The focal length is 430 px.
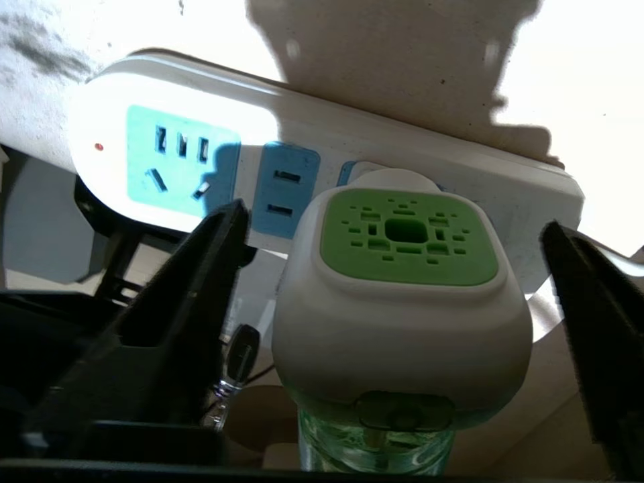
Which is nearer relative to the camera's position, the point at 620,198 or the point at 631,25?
the point at 631,25

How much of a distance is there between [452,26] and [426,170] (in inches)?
1.85

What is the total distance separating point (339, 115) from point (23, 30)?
0.109 metres

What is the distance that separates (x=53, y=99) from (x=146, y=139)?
0.043 metres

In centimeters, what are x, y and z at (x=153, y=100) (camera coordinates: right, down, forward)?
(-5.5, -4.6, 14.7)

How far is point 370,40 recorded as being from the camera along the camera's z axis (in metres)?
0.144

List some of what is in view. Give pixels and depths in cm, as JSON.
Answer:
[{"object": "white power strip", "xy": [359, 121], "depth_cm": 15.0}]

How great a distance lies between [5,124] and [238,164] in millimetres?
95

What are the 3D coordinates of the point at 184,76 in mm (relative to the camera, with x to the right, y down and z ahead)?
(-45, -54, 147)

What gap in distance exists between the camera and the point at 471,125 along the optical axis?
0.510ft

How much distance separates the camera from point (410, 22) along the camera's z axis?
139 millimetres

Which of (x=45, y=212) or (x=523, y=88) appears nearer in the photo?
(x=523, y=88)

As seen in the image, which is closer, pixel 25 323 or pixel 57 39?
pixel 57 39

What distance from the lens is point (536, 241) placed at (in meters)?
0.153

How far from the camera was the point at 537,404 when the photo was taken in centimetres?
138.4

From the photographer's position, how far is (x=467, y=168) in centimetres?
14.7

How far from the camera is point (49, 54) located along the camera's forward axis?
15.8 centimetres

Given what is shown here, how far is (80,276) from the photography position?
0.864 m
